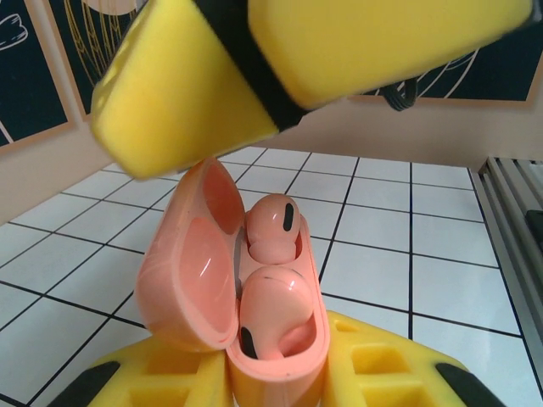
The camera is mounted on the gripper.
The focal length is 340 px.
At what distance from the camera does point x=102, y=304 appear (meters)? roughly 0.373 m
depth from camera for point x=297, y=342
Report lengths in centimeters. roughly 6.7 cm
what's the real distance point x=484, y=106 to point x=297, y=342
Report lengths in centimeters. roughly 71.9 cm
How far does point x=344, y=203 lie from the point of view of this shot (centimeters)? roughly 53.4 cm
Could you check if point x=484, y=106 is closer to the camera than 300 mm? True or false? false
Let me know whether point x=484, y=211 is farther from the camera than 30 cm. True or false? true
